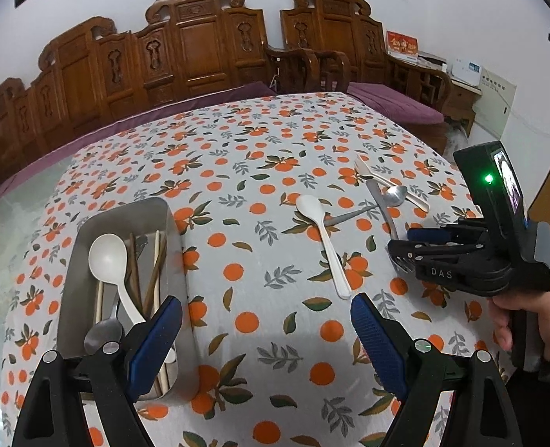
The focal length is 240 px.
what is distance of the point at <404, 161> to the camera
39.1 cm.
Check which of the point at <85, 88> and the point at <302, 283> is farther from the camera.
The point at <85, 88>.
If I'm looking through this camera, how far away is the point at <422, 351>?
6.6 cm.
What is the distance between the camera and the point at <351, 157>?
39.1 cm.
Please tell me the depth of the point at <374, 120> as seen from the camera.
52.3 cm.
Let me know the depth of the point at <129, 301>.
18.5 cm.
